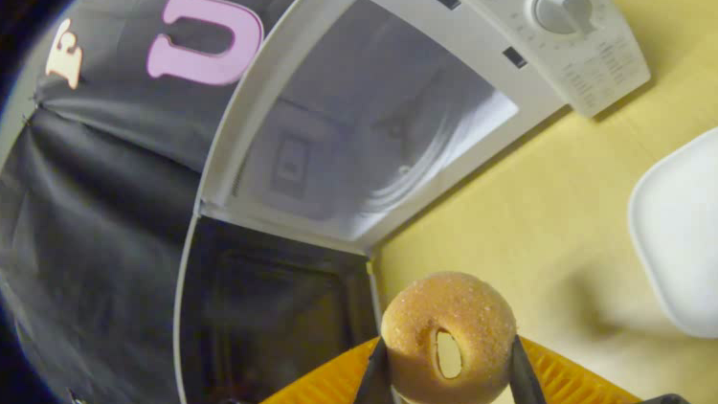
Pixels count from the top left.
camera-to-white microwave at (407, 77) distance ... 0.37 meters.
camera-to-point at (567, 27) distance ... 0.14 meters.
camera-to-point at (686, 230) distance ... 0.12 meters.
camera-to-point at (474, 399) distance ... 0.10 meters.
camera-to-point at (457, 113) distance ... 0.32 meters.
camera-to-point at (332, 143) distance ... 0.44 meters.
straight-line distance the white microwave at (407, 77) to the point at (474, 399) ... 0.40 meters.
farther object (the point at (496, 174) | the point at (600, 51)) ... The point at (496, 174).
